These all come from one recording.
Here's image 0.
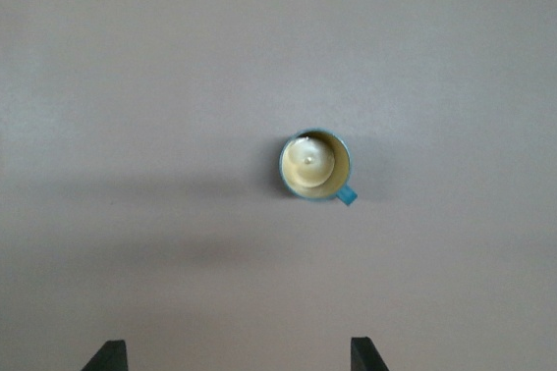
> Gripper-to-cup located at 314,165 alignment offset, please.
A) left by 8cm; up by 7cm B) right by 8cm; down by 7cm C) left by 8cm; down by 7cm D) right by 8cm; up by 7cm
D) right by 8cm; up by 7cm
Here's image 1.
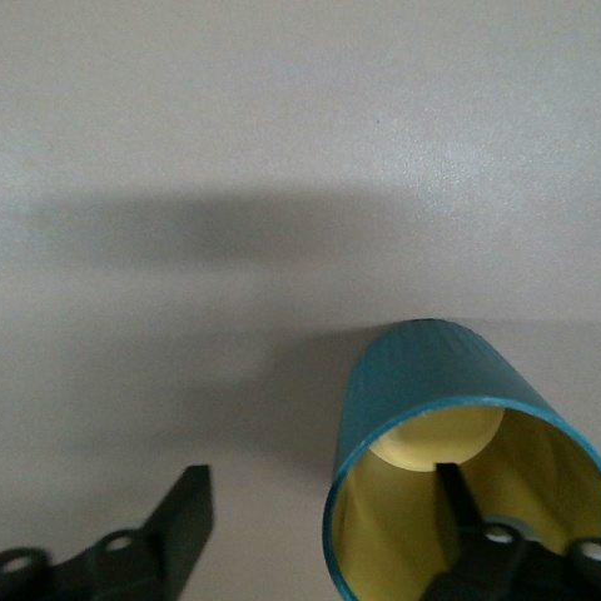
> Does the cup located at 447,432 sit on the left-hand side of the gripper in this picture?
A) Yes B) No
B) No
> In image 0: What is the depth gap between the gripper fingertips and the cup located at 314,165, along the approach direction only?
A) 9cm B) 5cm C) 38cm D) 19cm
C) 38cm
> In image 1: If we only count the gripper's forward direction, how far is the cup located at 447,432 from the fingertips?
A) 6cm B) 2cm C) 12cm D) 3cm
A) 6cm
